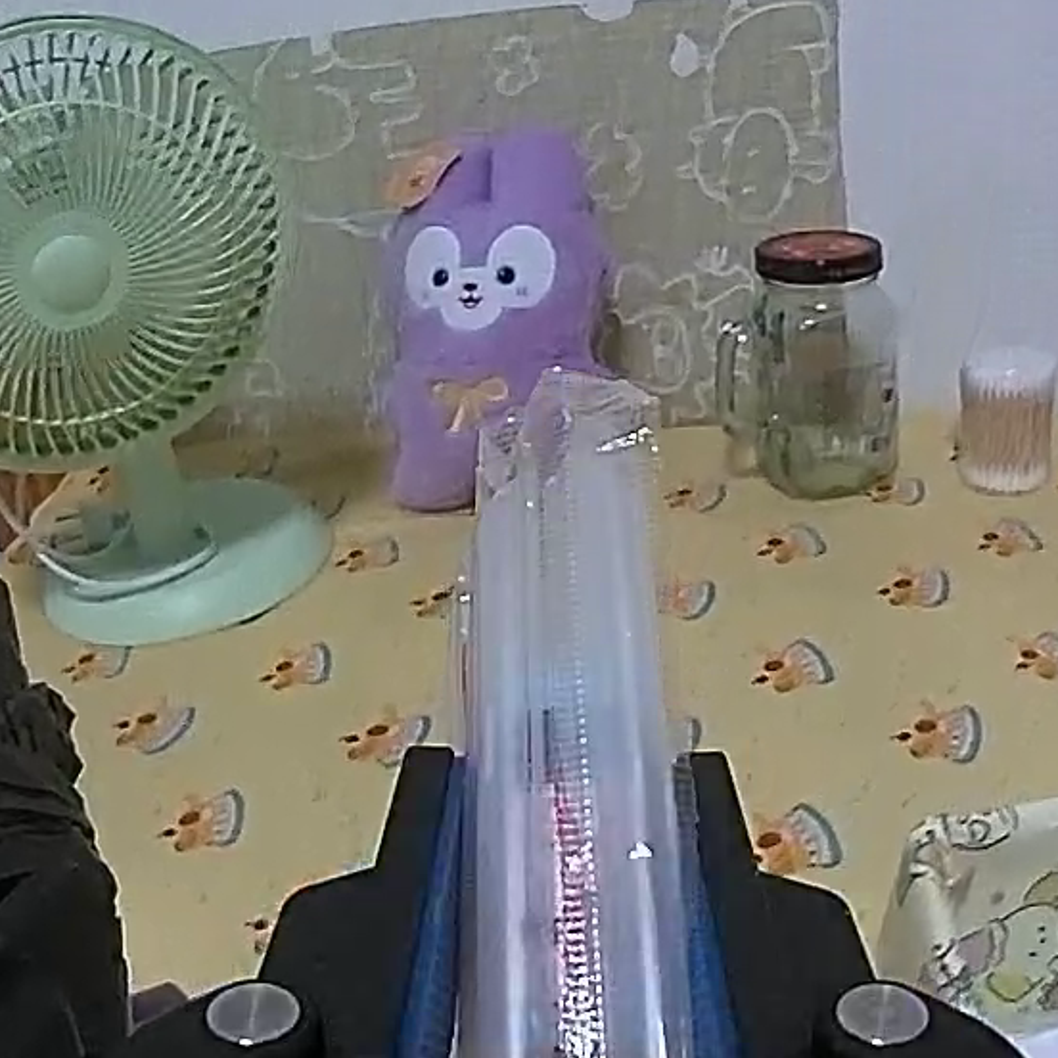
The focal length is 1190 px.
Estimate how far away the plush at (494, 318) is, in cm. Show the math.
Actual size ≈ 12.2 cm
Opposite edges: (391, 318), (597, 318)
Size in the image = 597 − 391 = 206 px
Distance from the camera = focal length × actual size ÷ size in the image = 1190 × 12.2 ÷ 206 = 70.5 cm
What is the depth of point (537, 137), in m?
0.698
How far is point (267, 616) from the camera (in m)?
0.615
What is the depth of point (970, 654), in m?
0.513
